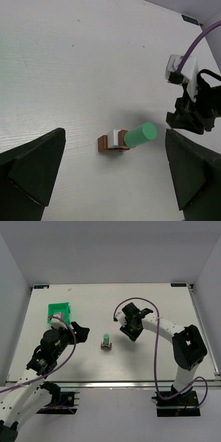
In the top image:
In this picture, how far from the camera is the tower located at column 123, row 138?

Somewhere near 323 millimetres.

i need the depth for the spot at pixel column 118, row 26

Depth: 540 millimetres.

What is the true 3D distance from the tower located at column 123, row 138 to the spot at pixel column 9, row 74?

roughly 248 millimetres

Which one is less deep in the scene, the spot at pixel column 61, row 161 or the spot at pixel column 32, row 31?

That would be the spot at pixel column 61, row 161.

